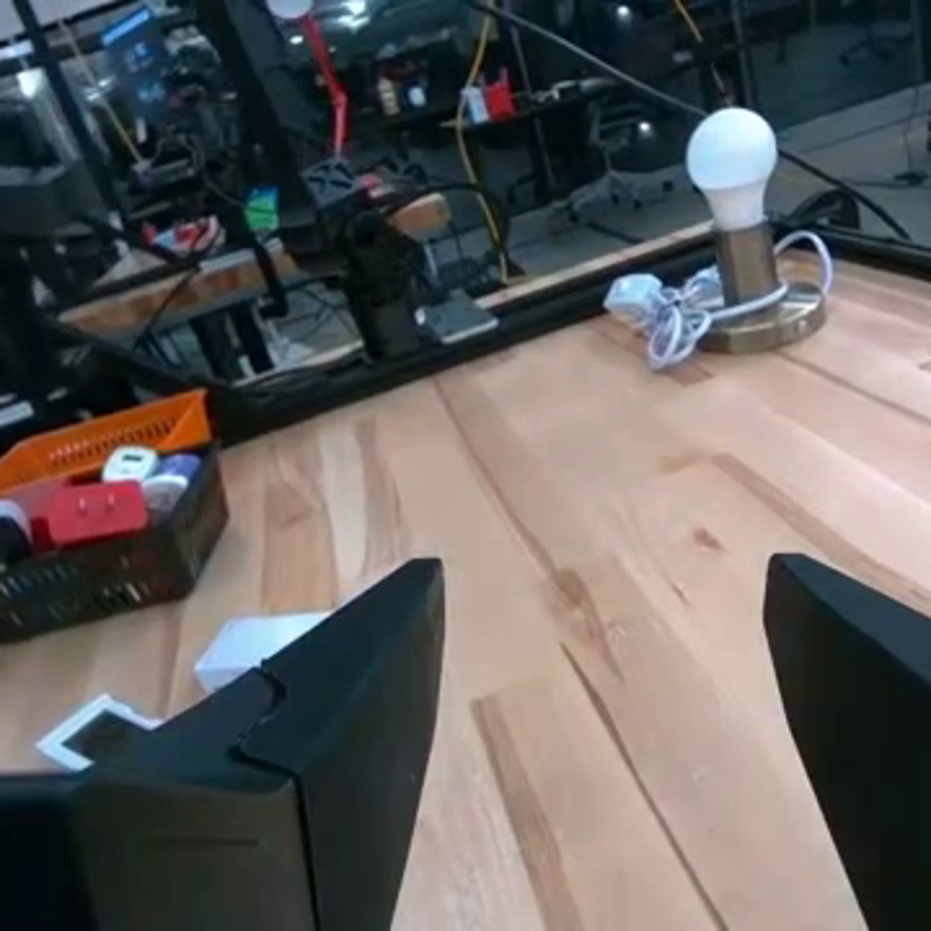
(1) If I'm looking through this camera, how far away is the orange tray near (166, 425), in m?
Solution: About 0.626 m from the camera.
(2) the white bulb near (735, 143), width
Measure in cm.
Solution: It's about 5.6 cm across.
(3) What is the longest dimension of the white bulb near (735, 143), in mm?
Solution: About 80 mm, I think.
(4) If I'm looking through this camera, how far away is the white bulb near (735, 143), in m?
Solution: Looks like 0.572 m.
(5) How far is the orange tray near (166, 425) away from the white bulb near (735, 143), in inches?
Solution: About 17.9 in apart.
